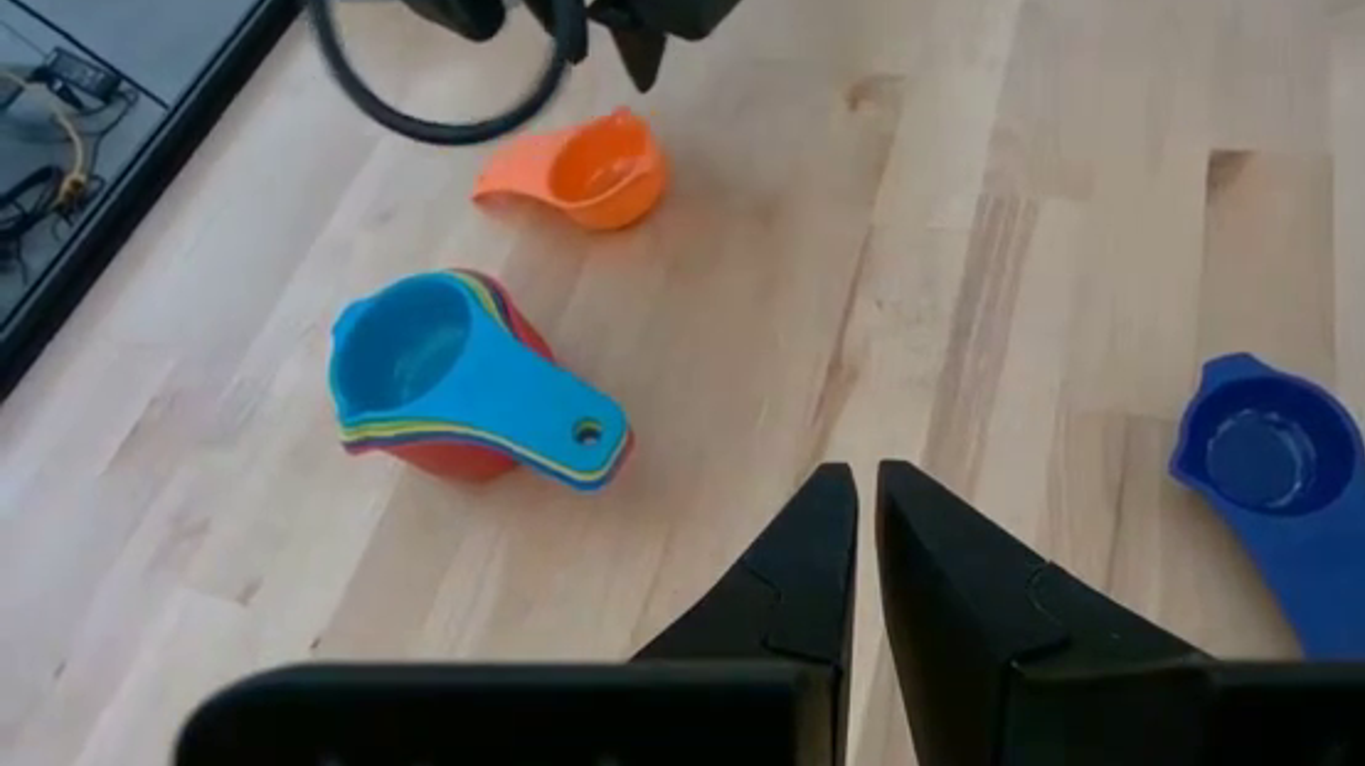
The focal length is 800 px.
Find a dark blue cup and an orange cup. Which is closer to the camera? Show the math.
Dark blue cup: pixel (1270, 466), depth ≈ 26.9 cm
Orange cup: pixel (587, 173), depth ≈ 40.4 cm
Comparison: 26.9 < 40.4
Answer: dark blue cup
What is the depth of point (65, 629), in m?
0.375
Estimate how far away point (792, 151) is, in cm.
40.6
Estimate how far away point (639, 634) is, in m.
0.305
